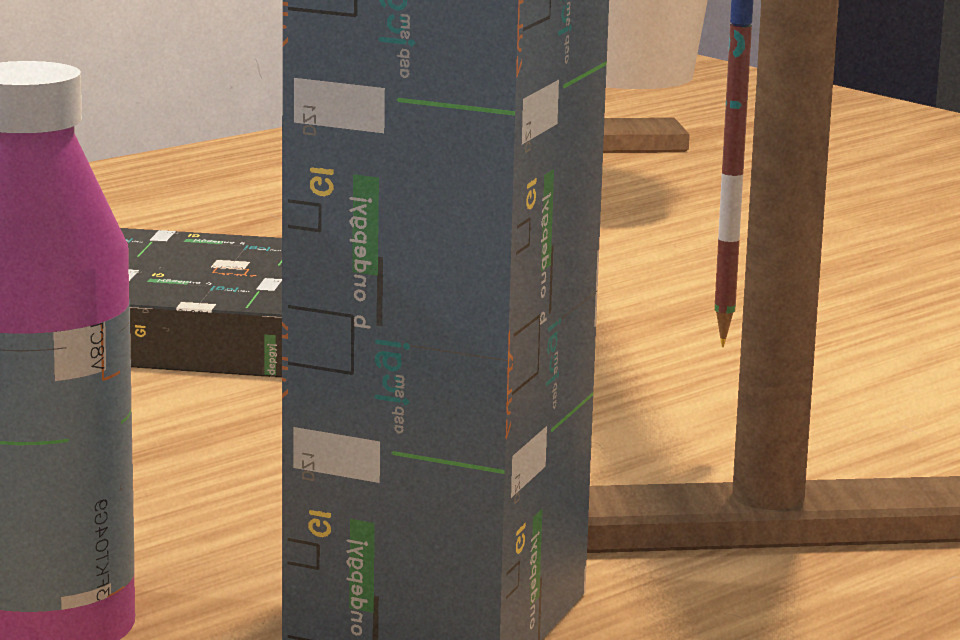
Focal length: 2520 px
Between the pen at pixel <733, 163> and the point at <43, 381>, which is further from where the shot was taken? Reply in plain English.
Answer:
Between the point at <43, 381> and the pen at pixel <733, 163>, the one lying at greater depth is the pen at pixel <733, 163>.
camera distance: the point at <200, 186> less than the point at <730, 608>? (Y/N)
Answer:
N.
what depth is the point at <163, 291> at
Roughly is fine. Reply in plain English.
Answer:
Relative to the camera, the point at <163, 291> sits at a depth of 95 cm.
I'd like the distance from the camera to the point at <549, 358>. Roughly is fine. Reply in plain English.
Answer:
Looking through the camera, the point at <549, 358> is about 69 cm away.
Please give distance of the pen at pixel <733, 163> from the point at <549, 358>. Roughly is fine. Reply in plain English.
Answer:
distance from the pen at pixel <733, 163> to the point at <549, 358> is roughly 17 cm
